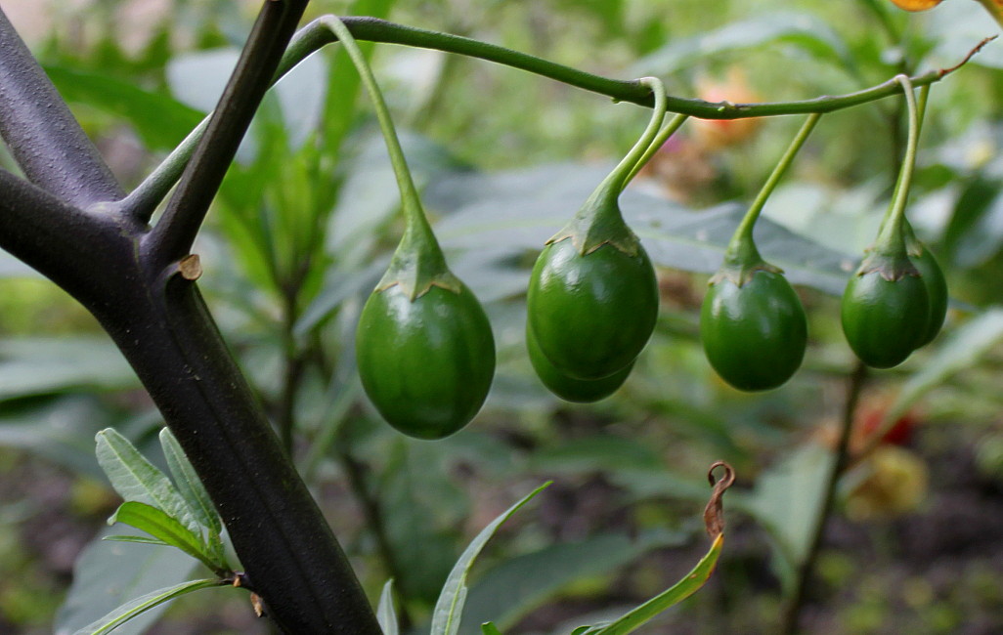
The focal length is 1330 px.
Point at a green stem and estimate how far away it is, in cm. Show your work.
Location: (385, 127)
Edge pixels: (333, 15), (429, 233)
Size in pixels = √((429 - 333)² + (233 - 15)²) = 238 px
Physical size ≈ 3.1 cm
Distance = focal length × physical size / size in pixels = 1330 × 3.1 / 238 = 17.3 cm
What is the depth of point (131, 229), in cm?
17.0
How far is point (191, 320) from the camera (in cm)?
17.0
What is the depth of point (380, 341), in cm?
17.9
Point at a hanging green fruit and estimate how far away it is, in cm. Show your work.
Location: (420, 317)
Edge pixels: (336, 19), (441, 437)
Size in pixels = √((441 - 336)² + (437 - 19)²) = 431 px
Physical size ≈ 5.8 cm
Distance = focal length × physical size / size in pixels = 1330 × 5.8 / 431 = 17.9 cm
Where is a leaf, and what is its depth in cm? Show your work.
Location: (645, 212)
Edge pixels: (425, 197), (852, 257)
Size in pixels = √((852 - 425)² + (257 - 197)²) = 431 px
Physical size ≈ 9.5 cm
Distance = focal length × physical size / size in pixels = 1330 × 9.5 / 431 = 29.3 cm
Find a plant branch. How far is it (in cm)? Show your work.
Location: (511, 60)
Edge pixels: (120, 203), (987, 41)
Size in pixels = √((987 - 120)² + (203 - 41)²) = 882 px
Physical size ≈ 11.3 cm
Distance = focal length × physical size / size in pixels = 1330 × 11.3 / 882 = 17.0 cm
